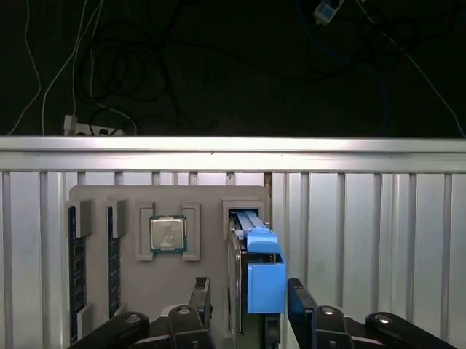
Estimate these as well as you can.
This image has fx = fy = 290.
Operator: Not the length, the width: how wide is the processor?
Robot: ~3.5 centimeters
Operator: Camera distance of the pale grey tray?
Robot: ~29.9 centimeters
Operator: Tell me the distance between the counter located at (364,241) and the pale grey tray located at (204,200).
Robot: ~17.9 centimeters
